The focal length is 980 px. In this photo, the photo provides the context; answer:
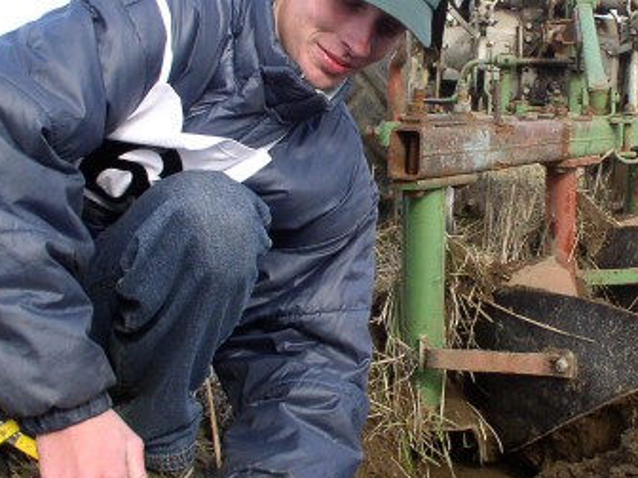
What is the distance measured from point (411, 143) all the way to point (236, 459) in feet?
2.43

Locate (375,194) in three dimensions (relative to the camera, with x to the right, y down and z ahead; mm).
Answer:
(119, -95, 2067)

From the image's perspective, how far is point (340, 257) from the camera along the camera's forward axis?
2.02 meters

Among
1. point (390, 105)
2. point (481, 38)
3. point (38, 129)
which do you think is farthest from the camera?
point (481, 38)

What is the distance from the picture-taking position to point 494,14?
14.9 feet

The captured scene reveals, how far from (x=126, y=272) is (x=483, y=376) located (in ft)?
3.69

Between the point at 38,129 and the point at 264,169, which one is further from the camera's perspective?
the point at 264,169

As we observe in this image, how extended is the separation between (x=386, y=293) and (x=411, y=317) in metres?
0.30

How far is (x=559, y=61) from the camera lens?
4.21 m

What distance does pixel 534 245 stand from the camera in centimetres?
369

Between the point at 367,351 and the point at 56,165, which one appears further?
the point at 367,351

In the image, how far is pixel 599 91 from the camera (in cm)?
338

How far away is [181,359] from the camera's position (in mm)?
1802

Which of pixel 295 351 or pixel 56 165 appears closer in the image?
pixel 56 165

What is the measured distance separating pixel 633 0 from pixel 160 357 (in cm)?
332

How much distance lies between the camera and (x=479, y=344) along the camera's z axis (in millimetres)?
2682

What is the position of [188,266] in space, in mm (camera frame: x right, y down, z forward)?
(-219, 46, 1697)

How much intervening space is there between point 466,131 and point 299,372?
69 centimetres

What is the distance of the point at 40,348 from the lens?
142cm

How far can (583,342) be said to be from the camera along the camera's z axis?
7.63 ft

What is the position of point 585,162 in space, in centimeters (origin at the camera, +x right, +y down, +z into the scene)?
(84, -24, 300)

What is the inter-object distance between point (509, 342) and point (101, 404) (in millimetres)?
1359

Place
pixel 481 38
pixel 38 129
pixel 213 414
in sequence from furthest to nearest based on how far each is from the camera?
pixel 481 38, pixel 213 414, pixel 38 129
